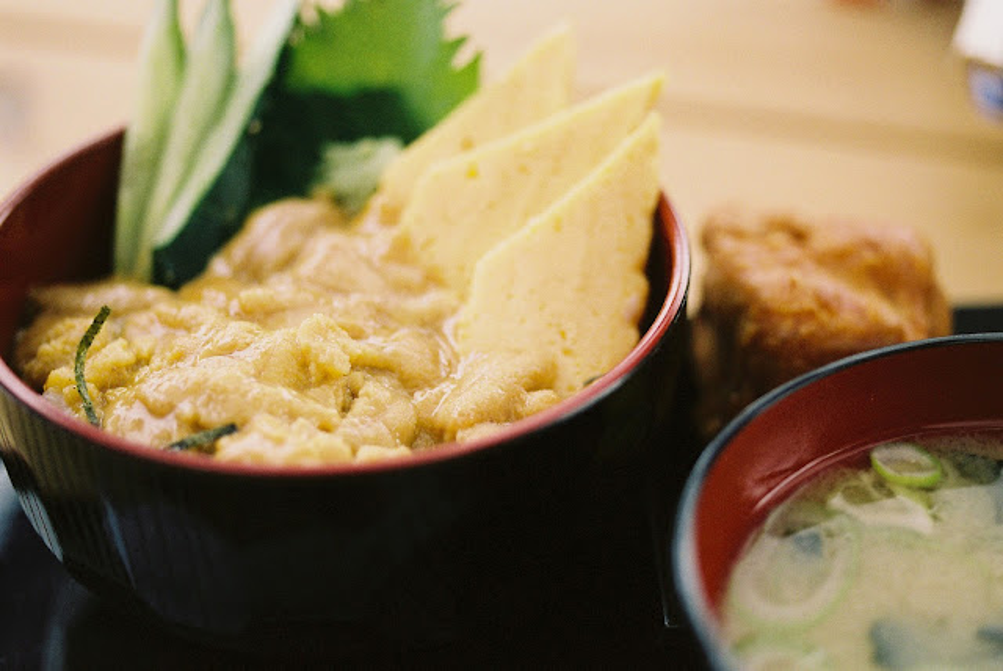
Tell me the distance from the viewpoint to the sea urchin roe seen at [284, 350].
11.4 inches
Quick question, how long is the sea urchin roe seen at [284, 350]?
4.0 inches
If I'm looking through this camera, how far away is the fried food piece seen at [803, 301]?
13.2 inches
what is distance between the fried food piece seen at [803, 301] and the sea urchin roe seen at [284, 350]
4.5 inches
